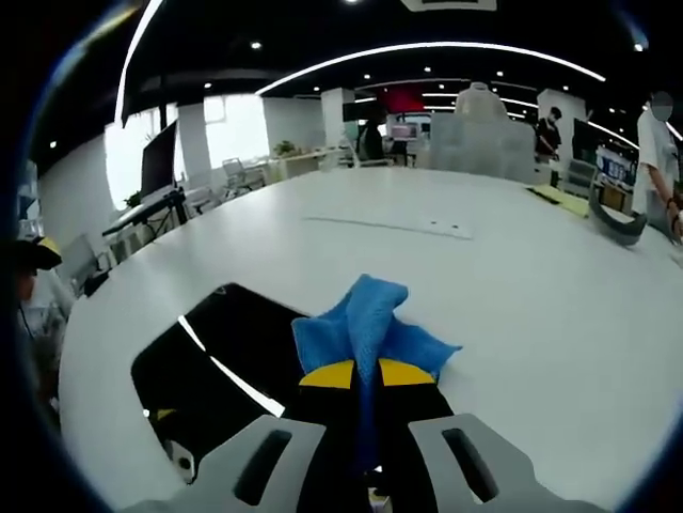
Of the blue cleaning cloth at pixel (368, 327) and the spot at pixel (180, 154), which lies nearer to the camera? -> blue cleaning cloth at pixel (368, 327)
